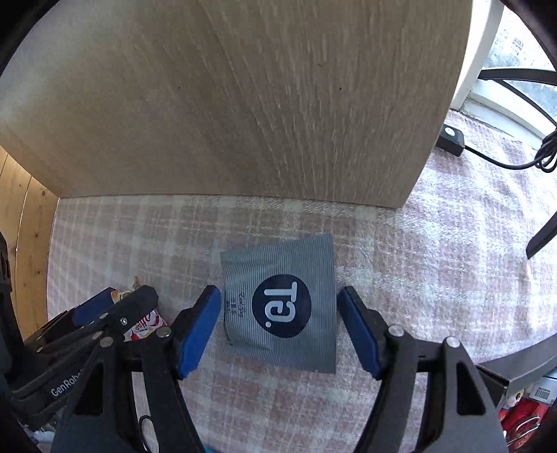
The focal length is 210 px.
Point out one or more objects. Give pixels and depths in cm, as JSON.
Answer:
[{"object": "grey packet", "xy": [282, 303], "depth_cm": 12.3}]

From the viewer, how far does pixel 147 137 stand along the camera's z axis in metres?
0.087

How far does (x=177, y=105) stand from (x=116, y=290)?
176mm

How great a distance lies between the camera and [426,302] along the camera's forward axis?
102 millimetres

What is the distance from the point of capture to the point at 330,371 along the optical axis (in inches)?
4.26

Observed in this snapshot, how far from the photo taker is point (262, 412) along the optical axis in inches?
4.37

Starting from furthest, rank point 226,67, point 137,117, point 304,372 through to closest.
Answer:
point 304,372 → point 137,117 → point 226,67

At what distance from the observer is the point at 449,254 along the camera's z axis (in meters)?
0.103

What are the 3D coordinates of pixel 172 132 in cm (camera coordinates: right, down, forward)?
(-5.0, -4.6, 8.3)

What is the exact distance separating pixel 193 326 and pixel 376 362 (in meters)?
0.075

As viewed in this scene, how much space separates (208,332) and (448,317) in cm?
14.2

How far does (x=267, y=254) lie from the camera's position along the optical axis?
0.131 meters

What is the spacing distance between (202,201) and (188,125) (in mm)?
78

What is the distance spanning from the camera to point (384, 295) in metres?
0.110

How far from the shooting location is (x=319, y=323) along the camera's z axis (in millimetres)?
114

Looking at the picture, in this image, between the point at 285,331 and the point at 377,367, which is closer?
the point at 377,367

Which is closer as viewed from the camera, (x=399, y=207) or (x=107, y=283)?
(x=399, y=207)

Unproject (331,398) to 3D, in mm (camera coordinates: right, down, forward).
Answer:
(33, 106, 104)
